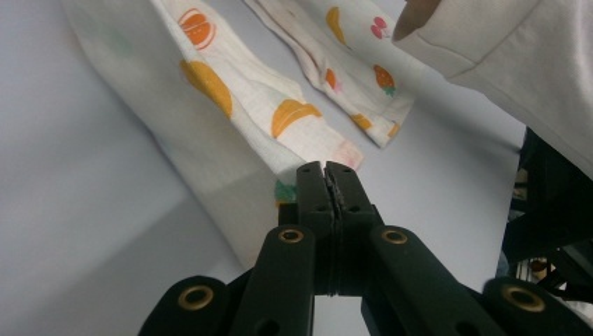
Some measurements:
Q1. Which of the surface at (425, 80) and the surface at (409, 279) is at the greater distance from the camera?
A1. The surface at (425, 80)

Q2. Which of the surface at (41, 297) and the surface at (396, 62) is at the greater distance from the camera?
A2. The surface at (396, 62)

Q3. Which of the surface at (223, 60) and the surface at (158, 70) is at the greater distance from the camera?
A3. The surface at (223, 60)

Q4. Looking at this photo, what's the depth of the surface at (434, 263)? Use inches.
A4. 2.5 in

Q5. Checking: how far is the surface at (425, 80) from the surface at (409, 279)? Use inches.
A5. 10.3 in

